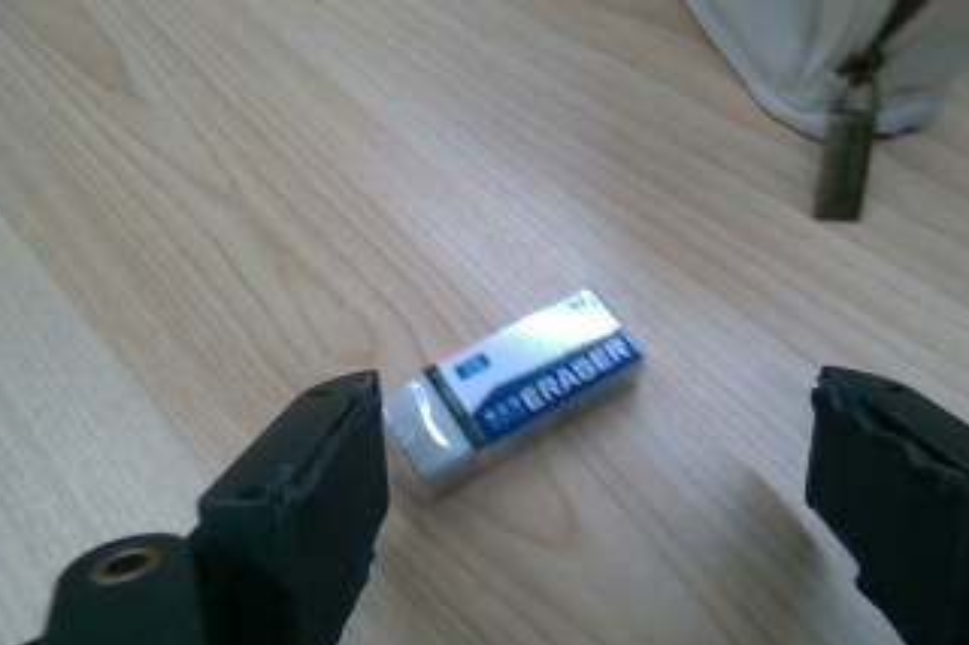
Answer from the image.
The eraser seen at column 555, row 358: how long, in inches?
About 1.7 in
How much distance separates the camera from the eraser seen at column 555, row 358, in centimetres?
About 11.1 cm
